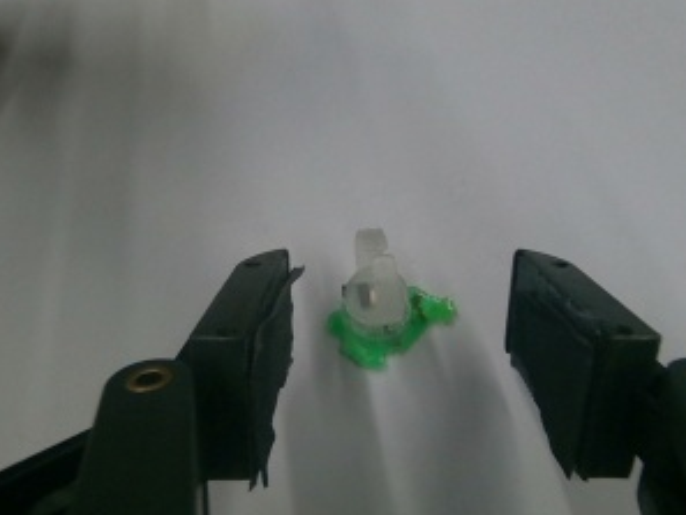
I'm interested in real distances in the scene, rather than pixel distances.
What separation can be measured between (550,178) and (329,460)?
0.309 ft

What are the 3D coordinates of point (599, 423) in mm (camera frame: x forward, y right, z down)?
(67, 35, 23)

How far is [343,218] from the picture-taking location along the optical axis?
0.436 feet

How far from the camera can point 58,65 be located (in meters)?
0.173

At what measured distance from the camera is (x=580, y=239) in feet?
0.413

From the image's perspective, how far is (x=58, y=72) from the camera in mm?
171

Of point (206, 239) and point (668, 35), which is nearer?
point (206, 239)

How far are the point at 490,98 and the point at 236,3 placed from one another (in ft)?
0.340

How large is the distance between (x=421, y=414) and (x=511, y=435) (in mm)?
19

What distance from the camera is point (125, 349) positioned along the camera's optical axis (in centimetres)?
11.5

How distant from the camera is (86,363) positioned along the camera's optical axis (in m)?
0.114

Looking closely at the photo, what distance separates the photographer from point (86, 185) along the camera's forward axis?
0.468 feet

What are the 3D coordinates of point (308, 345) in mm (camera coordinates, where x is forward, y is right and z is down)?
(114, -8, 20)

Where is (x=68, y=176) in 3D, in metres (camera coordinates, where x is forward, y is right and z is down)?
(0.145, -0.078, -0.023)

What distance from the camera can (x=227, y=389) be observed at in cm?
6.7

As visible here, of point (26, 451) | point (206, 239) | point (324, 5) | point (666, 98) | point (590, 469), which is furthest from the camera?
point (324, 5)

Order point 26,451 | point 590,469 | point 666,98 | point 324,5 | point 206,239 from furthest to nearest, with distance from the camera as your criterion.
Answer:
point 324,5, point 666,98, point 206,239, point 26,451, point 590,469

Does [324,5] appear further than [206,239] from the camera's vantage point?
Yes

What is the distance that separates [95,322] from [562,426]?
102 millimetres

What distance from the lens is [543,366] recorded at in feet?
0.256

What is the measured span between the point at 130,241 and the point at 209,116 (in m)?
0.048

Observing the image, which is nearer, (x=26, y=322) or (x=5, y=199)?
(x=26, y=322)

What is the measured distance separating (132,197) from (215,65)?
5.9 cm
